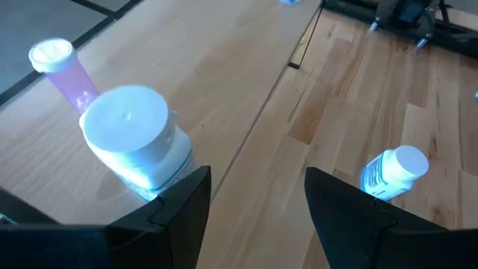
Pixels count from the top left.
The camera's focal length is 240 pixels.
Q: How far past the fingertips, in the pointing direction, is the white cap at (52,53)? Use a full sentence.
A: In the pointing direction, the distance still to close between the jaws and the white cap at (52,53) is 7.3 centimetres.
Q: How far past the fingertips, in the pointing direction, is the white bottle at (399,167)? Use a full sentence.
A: In the pointing direction, the distance still to close between the jaws and the white bottle at (399,167) is 15.2 centimetres.
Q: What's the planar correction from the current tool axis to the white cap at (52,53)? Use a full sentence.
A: To line the gripper up with the white cap at (52,53) in its own frame, it should move 13.7 centimetres to the left and 5.3 centimetres up.
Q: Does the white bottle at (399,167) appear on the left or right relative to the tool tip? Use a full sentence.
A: To center on the white bottle at (399,167), the arm must translate right.
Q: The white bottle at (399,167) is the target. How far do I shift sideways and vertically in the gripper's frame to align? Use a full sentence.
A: In gripper coordinates, pointing the fingers straight at the white bottle at (399,167) calls for a shift of 17.2 centimetres to the right and 7.2 centimetres down.
